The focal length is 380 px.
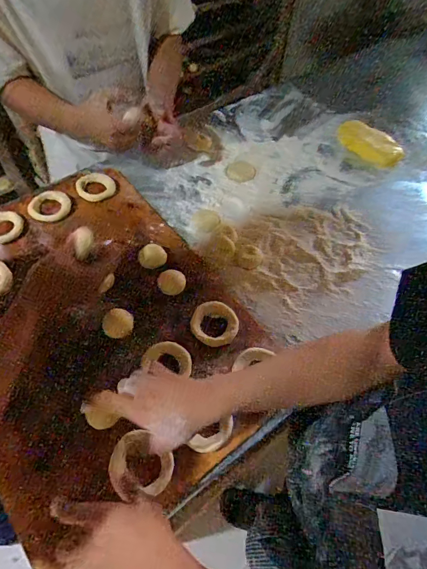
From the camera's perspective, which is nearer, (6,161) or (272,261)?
(272,261)

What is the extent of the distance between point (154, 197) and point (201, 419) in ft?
1.57

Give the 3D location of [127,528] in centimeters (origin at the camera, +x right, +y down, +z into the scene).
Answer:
(-8.8, 25.2, 38.8)

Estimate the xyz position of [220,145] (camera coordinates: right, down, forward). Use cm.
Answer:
(1.6, -31.3, 84.7)

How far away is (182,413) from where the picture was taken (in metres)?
0.44

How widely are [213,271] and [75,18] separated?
553mm

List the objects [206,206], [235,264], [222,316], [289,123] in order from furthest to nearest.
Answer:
[289,123] → [206,206] → [235,264] → [222,316]

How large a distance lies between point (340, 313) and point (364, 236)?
0.626ft

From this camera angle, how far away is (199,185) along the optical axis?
785mm

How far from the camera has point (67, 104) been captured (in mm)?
782

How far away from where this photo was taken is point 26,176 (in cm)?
164.8

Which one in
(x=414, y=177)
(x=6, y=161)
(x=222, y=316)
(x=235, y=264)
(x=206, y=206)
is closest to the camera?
(x=222, y=316)

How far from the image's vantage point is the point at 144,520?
39.5 cm

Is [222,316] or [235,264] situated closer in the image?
[222,316]

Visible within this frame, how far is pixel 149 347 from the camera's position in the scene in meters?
0.58

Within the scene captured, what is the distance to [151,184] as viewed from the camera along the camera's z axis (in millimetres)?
789

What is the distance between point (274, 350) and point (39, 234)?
1.558 ft

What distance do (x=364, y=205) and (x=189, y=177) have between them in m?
0.37

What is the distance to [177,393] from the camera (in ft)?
1.52

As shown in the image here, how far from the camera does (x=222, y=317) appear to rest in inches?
24.30

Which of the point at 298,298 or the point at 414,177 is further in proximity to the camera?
the point at 414,177

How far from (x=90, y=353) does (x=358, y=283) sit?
1.537ft

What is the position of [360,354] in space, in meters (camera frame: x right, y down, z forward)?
(0.187, 0.089, 0.476)
